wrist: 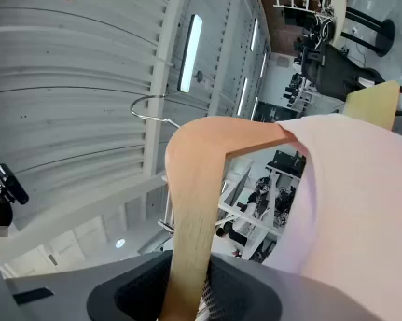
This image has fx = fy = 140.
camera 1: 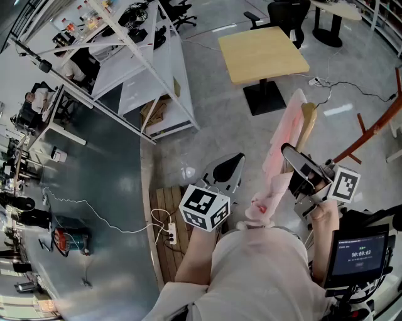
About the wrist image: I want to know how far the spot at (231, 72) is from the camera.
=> 3.86 metres.
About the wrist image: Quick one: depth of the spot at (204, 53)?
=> 2.66 metres.
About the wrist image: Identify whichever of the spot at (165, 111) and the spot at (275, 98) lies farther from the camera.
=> The spot at (275, 98).
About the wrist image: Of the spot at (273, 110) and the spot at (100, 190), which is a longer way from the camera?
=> The spot at (273, 110).
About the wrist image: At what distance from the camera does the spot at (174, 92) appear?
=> 2.33 metres.
